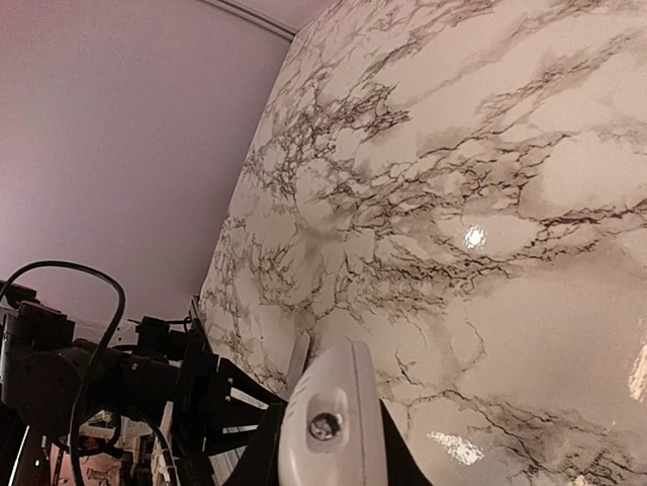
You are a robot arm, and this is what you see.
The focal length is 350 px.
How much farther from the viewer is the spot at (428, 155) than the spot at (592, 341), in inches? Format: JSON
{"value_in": 5.3}
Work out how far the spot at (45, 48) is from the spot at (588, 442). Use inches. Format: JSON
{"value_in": 41.3}
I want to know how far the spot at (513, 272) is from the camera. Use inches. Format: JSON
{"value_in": 6.5}
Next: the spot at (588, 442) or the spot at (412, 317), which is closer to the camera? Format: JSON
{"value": "spot at (588, 442)"}
